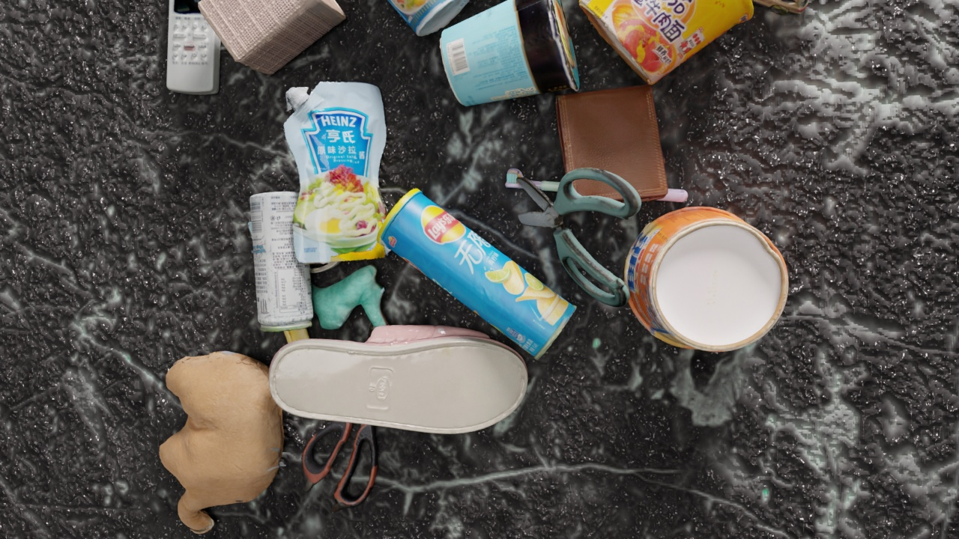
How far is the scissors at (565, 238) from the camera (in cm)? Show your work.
Edges: (598, 168), (598, 300)
Real size parallel to the image plane ≈ 13.2 cm
Size in pixels = 300 - 168 = 132 px
Focal length ≈ 690 px
Depth = focal length · real size / size in pixels = 690 · 13.2 / 132 = 69.0 cm
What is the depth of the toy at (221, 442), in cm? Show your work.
Edges: (210, 353), (210, 530)
Real size parallel to the image plane ≈ 19.8 cm
Size in pixels = 530 - 353 = 177 px
Depth = focal length · real size / size in pixels = 690 · 19.8 / 177 = 77.2 cm
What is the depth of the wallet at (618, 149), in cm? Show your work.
Edges: (604, 89), (619, 199)
Real size parallel to the image plane ≈ 11.3 cm
Size in pixels = √((619 - 604)² + (199 - 89)²) = 111 px
Depth = focal length · real size / size in pixels = 690 · 11.3 / 111 = 70.2 cm
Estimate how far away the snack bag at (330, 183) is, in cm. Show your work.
Edges: (334, 81), (334, 260)
Real size parallel to the image plane ≈ 19.1 cm
Size in pixels = 260 - 81 = 179 px
Depth = focal length · real size / size in pixels = 690 · 19.1 / 179 = 73.6 cm
